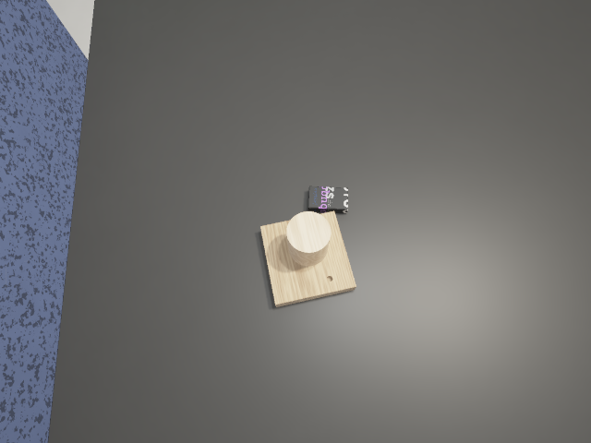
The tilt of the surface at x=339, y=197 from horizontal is 0°.
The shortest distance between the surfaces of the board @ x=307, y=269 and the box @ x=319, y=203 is 0.4 centimetres.
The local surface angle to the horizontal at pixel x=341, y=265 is 0°.
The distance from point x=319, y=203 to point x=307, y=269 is 8.7 centimetres.
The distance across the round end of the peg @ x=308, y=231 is 4.7 centimetres.
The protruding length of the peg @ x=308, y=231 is 5.0 centimetres.
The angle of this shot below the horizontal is 67°.
